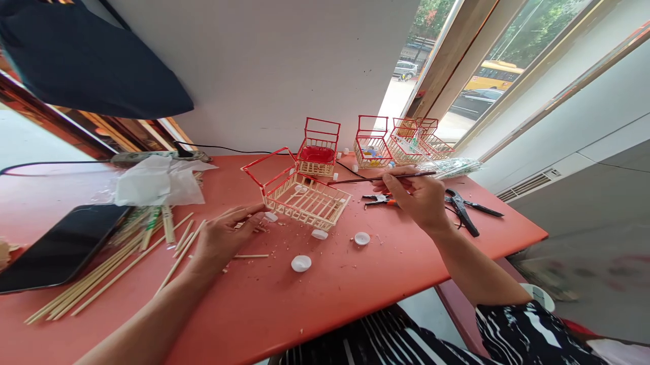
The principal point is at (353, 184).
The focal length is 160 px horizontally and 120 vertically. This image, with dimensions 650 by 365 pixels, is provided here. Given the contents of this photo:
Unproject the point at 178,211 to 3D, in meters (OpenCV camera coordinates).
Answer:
(-0.361, 0.075, 0.334)

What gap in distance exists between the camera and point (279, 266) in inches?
11.32

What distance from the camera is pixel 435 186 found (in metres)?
0.211

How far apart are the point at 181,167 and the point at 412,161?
2.042 feet

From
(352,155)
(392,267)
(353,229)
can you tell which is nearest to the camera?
(392,267)

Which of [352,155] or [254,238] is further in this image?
[352,155]

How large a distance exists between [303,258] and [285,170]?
210mm

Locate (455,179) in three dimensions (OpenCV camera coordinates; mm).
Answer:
(375, -24, 594)

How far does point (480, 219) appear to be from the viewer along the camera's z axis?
0.457 meters

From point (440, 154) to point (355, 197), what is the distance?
0.435 metres

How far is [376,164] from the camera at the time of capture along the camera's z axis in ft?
1.684

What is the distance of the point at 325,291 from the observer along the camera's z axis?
0.267 meters

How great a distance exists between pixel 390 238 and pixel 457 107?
910.6cm

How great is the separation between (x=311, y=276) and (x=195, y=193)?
330mm

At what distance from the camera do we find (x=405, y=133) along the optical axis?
28.22 inches

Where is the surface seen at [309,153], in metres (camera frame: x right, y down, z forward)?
(-0.128, -0.120, 0.476)

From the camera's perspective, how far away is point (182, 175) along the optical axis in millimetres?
347

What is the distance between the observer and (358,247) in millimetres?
333

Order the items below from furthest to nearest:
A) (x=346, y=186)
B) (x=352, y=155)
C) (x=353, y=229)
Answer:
(x=352, y=155), (x=346, y=186), (x=353, y=229)

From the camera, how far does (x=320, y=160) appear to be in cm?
47.5

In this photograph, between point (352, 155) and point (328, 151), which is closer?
point (328, 151)

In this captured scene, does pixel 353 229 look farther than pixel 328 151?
No

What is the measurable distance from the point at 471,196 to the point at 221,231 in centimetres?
65.5
